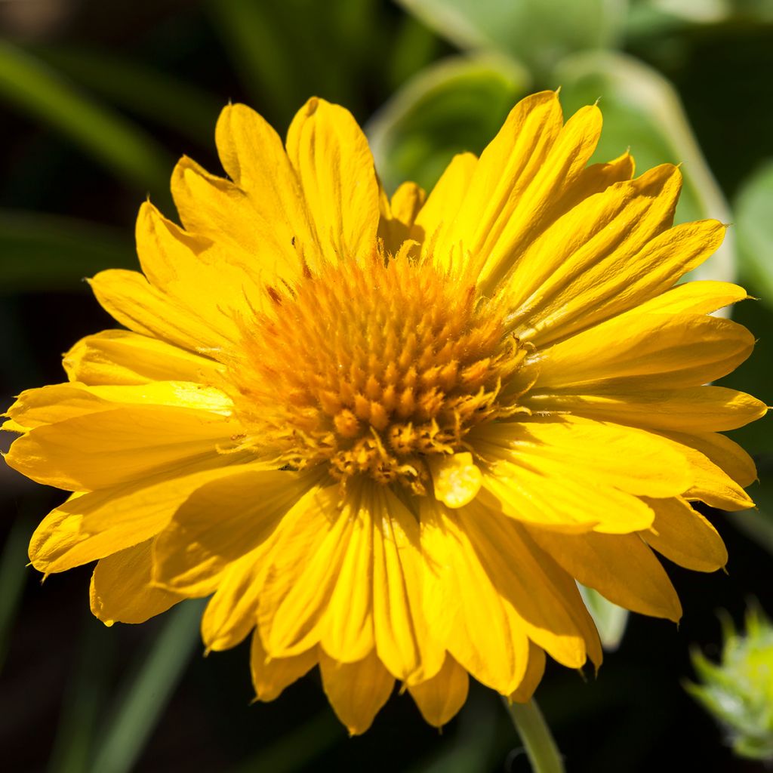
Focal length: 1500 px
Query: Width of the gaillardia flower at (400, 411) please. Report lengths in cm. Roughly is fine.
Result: 8
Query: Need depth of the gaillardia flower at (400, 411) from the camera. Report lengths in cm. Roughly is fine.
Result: 16
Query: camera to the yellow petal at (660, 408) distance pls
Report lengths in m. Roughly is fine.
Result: 0.15
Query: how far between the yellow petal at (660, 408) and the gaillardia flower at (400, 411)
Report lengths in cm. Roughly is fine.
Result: 3
